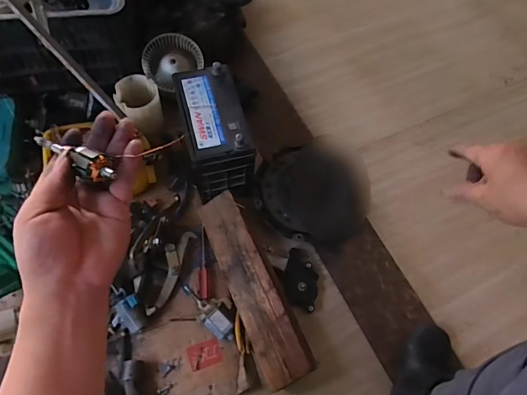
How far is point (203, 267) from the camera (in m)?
0.804
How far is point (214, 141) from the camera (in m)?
0.788
